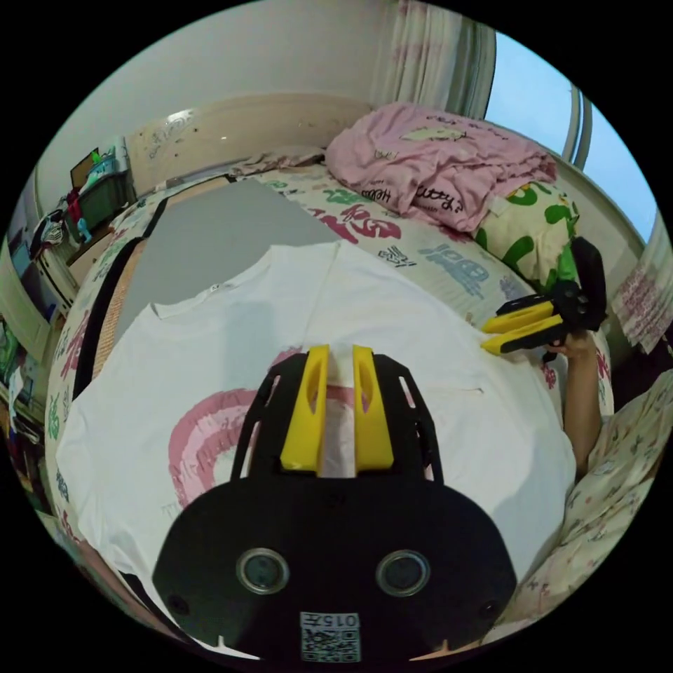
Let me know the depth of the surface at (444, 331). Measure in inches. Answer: The depth is 9.5 inches.
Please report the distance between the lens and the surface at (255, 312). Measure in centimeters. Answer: Maybe 23.2 centimeters.
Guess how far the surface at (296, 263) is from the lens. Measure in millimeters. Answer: 286 millimeters from the camera.
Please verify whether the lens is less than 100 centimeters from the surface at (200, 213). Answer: Yes.
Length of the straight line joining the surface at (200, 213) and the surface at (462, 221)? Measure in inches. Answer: I'd say 30.7 inches.
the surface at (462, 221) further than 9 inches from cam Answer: Yes.
